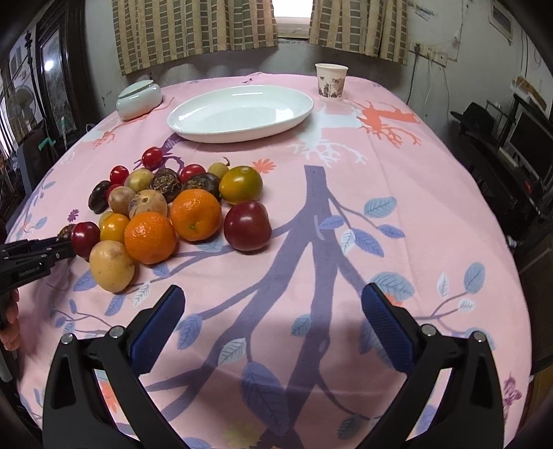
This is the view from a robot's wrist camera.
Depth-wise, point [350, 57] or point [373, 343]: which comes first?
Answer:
Point [373, 343]
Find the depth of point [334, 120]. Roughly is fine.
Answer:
0.33 meters
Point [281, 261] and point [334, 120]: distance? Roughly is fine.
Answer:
0.28 meters
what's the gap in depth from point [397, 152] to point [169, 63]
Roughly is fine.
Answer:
0.58 meters
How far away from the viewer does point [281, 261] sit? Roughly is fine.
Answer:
0.17 meters
